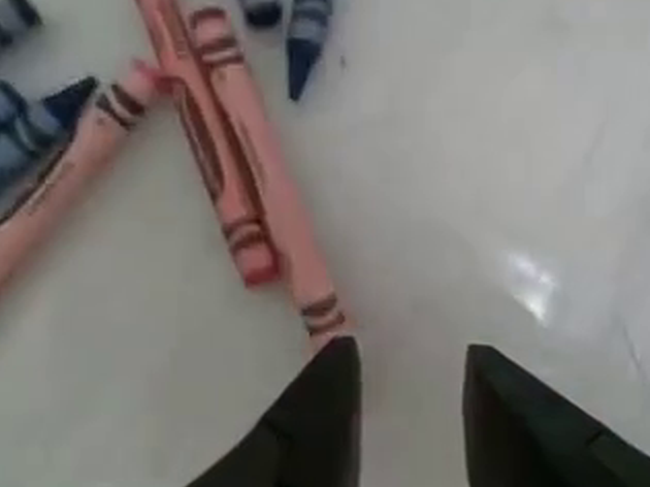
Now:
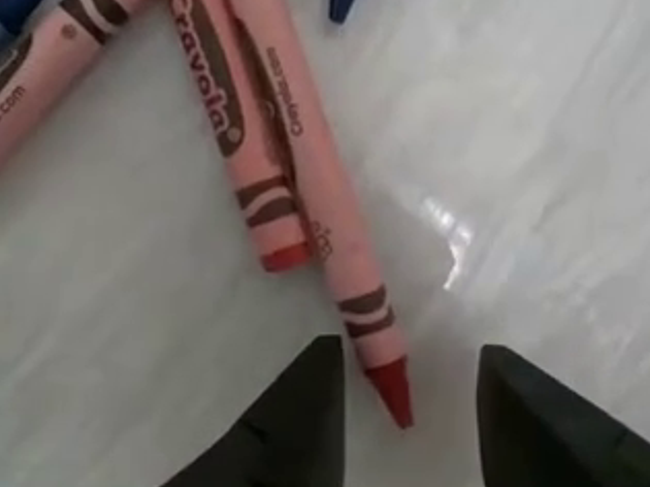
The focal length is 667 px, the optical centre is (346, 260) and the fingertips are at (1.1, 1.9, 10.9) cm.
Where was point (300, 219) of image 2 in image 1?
[268, 246]
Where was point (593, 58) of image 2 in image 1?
[501, 115]
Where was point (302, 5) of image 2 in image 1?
[270, 89]
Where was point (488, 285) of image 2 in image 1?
[419, 290]
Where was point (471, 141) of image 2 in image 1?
[407, 182]
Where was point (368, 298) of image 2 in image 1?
[322, 304]
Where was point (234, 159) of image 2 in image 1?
[219, 205]
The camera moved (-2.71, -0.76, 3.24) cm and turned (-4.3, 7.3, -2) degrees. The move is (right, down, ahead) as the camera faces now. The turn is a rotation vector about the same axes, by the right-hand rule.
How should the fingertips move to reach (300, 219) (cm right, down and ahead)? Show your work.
Same point in image 1: (268, 246)
Lens distortion: small
With the camera's turn undone = (268, 246) rotated by (4.3, -7.3, 2) degrees = (181, 190)
Disparity in x = 181 − 300 = -119 px
Pixels from centre = 181 − 346 = -165 px
Depth = (focal length × move right − pixels from centre × move ahead) / disparity = (667 × (-2.71) − (-165) × 3.24) / (-119) = (-1807.57 − (-534.6)) / (-119) = -1272.97 / (-119) = 10.7 cm
Right of the camera = (x − centre x) × depth / focal length = (300 − 346) × 10.7 / 667 = -0.7 cm
Down from the camera = (y − centre y) × depth / focal length = (219 − 260) × 10.7 / 667 = -0.7 cm
From the fingertips = (right, down, depth) − fingertips = (-0.7, -0.7, 10.7) − (1.1, 1.9, 10.9) = (-1.8, -2.6, -0.2) cm
Is that point where the fingertips would close? no
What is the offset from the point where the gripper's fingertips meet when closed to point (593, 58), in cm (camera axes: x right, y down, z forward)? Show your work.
Same point in image 1: (501, 115)
Lens distortion: small
With the camera's turn undone = (501, 115) rotated by (4.3, -7.3, 2) degrees = (421, 69)
Disparity in x = 421 − 593 = -172 px
Pixels from centre = 421 − 346 = 75 px
Depth = (focal length × move right − pixels from centre × move ahead) / disparity = (667 × (-2.71) − 75 × 3.24) / (-172) = (-1807.57 − 243) / (-172) = -2050.57 / (-172) = 11.9 cm
Right of the camera = (x − centre x) × depth / focal length = (593 − 346) × 11.9 / 667 = 4.4 cm
Down from the camera = (y − centre y) × depth / focal length = (58 − 260) × 11.9 / 667 = -3.6 cm
From the fingertips = (right, down, depth) − fingertips = (4.4, -3.6, 11.9) − (1.1, 1.9, 10.9) = (3.3, -5.5, 1.0) cm
Is that point where the fingertips would close? no
